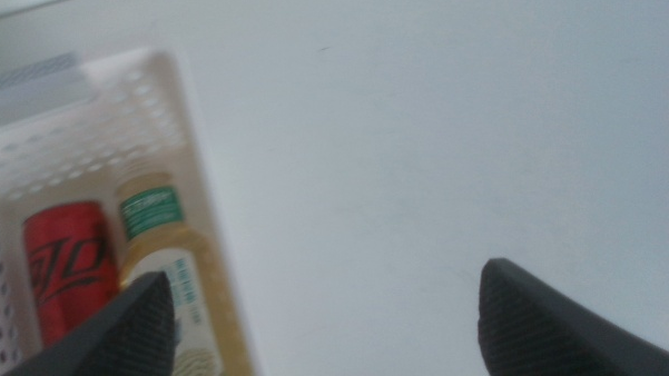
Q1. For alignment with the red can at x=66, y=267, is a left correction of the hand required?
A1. yes

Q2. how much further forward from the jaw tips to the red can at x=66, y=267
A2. The red can at x=66, y=267: 185 millimetres.

